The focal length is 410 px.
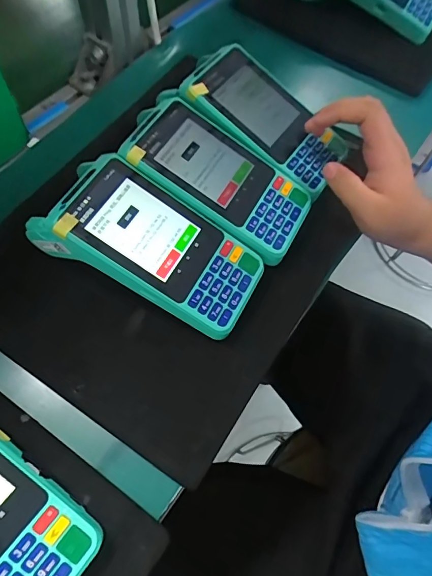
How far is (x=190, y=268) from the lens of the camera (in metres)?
0.295

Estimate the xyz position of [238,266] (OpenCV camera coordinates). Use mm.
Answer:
(17, -16, 305)

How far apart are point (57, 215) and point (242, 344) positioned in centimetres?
15.8

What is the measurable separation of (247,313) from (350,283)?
0.406m

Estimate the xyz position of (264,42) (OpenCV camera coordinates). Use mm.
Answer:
(62, -311, 516)

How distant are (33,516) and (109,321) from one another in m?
0.135

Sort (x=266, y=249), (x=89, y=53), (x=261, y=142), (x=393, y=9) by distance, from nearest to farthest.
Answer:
(x=266, y=249) < (x=261, y=142) < (x=89, y=53) < (x=393, y=9)

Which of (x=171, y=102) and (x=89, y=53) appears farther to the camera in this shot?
(x=89, y=53)

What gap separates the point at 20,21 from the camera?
0.763 metres

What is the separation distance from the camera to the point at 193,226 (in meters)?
0.303

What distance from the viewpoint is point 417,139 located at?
1.043 m

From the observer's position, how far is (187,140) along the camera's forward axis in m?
0.321

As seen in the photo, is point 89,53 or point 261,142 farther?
point 89,53

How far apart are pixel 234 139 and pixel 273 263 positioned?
10.8cm

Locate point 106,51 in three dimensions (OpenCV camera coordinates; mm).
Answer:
(-110, -239, 411)

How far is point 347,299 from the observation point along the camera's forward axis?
55.6 centimetres

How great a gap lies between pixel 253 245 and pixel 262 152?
8.7 cm

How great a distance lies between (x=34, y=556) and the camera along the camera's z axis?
0.217 meters

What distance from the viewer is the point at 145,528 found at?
0.252 meters

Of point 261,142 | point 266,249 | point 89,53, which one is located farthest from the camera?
point 89,53

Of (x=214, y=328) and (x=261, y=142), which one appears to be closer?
(x=214, y=328)

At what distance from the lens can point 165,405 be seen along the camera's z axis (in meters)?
0.285

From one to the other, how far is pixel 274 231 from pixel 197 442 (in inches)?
6.51
